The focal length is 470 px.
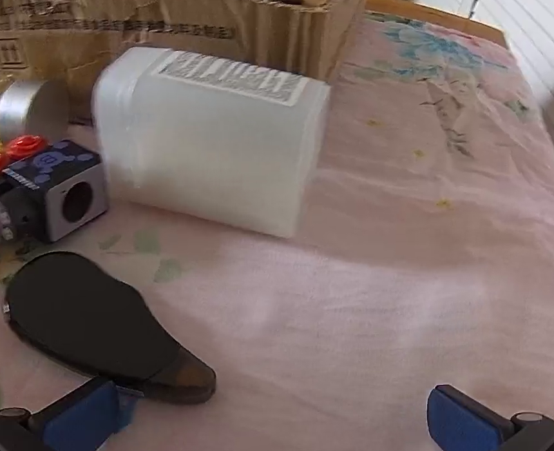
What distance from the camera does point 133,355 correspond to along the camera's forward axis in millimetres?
142

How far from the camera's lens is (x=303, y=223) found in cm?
20.3

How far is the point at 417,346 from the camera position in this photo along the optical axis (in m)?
0.163

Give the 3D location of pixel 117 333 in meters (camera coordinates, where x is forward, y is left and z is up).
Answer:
(0.147, 0.052, -0.034)

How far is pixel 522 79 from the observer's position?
1.088 ft

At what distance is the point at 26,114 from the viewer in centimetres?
19.4

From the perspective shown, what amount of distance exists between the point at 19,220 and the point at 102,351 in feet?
0.210

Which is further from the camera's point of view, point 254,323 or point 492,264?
point 492,264

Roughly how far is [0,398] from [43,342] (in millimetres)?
28

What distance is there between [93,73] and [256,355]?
0.155 metres

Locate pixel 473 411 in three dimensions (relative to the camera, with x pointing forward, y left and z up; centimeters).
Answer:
(10.3, -4.8, -4.4)

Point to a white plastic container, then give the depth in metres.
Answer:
(214, 140), 0.164 metres

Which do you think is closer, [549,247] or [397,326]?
[397,326]

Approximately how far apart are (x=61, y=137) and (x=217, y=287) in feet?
0.399

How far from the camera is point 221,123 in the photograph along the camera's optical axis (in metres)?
0.160

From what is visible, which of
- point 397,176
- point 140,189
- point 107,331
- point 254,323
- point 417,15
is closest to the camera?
point 107,331

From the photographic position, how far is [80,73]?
21.7cm

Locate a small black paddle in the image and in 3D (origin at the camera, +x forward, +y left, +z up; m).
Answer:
(92, 316), at (0.151, 0.062, -0.030)

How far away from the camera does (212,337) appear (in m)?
0.163
